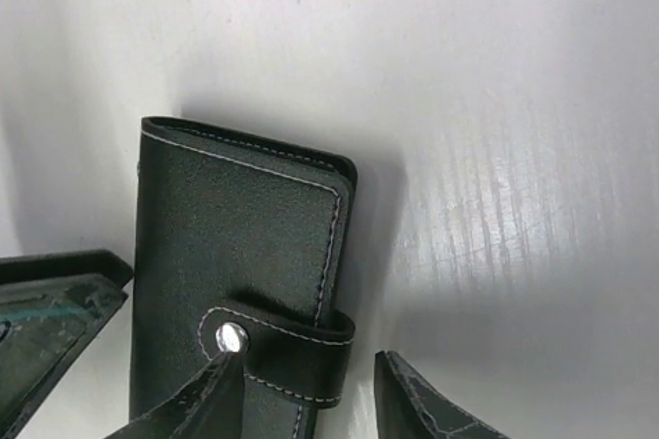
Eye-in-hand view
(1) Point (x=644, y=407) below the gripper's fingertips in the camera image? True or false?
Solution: true
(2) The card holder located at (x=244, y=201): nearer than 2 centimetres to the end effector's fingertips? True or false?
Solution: false
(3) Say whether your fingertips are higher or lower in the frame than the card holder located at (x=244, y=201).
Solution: lower
